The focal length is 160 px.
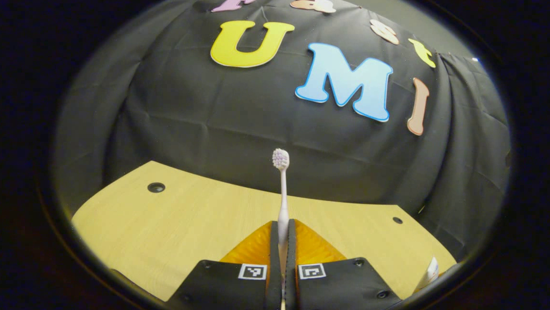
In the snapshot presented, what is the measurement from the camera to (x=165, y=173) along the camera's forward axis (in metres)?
0.50

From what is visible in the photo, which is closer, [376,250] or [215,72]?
[376,250]

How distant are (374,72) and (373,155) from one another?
42.3 cm

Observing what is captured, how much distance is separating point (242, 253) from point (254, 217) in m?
0.36

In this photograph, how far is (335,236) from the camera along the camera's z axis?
0.38 meters

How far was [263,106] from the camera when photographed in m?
0.54

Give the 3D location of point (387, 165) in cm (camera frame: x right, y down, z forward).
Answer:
(53.0, 5.5, 58.7)

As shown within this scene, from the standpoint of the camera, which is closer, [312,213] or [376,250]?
[376,250]

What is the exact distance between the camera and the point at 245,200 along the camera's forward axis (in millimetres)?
496

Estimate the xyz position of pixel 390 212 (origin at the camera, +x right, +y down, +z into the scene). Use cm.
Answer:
(58.7, 32.9, 56.4)

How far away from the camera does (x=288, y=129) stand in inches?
22.09

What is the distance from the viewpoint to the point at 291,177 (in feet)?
1.99

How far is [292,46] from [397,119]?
56.5 cm

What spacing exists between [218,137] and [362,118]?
0.58 metres

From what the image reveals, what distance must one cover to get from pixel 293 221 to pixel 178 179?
0.53 m

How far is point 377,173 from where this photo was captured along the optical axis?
606mm

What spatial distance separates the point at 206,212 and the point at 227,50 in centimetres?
66.2

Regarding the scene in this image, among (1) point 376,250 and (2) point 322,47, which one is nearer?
(1) point 376,250

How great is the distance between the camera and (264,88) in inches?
20.43

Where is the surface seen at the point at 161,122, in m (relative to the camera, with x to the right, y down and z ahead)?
(-0.509, -0.165, 0.540)

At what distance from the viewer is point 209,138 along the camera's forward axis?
0.57 meters
